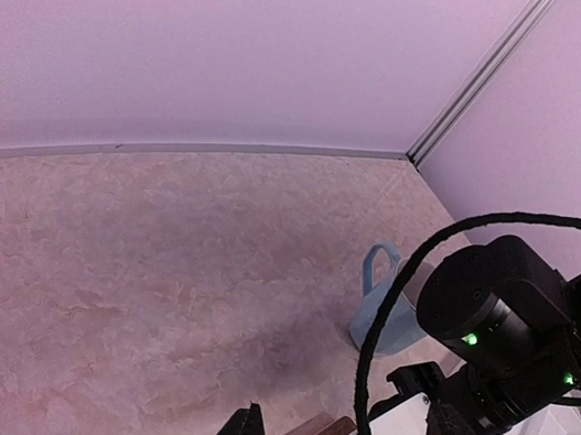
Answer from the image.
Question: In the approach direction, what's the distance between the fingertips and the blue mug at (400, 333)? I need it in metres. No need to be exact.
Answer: 0.24

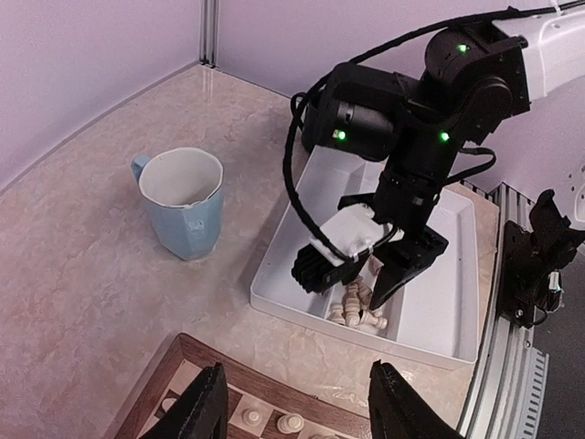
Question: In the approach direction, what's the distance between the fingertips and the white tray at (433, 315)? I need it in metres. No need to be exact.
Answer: 0.21

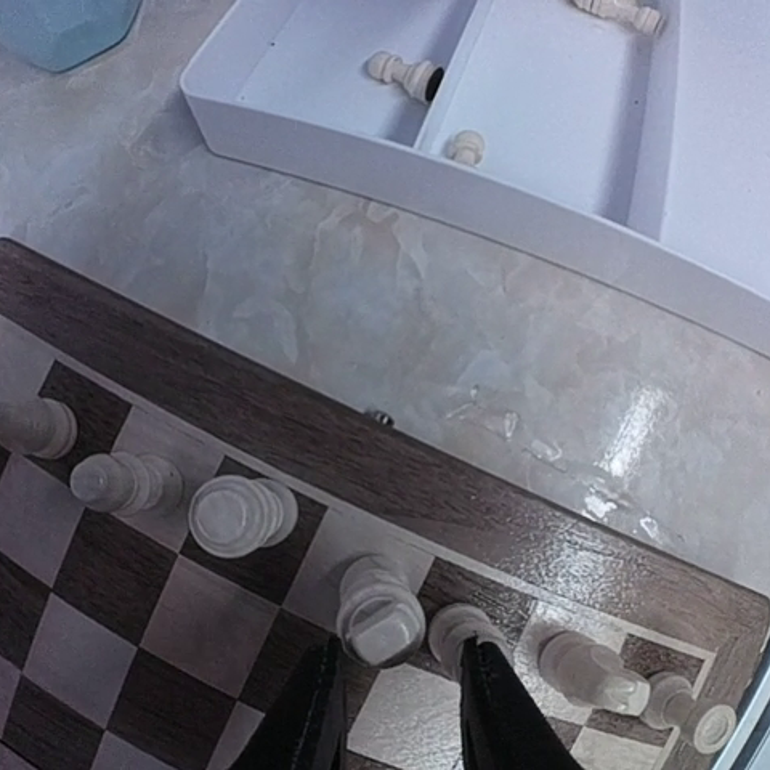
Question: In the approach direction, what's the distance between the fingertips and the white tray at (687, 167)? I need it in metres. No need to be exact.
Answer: 0.16

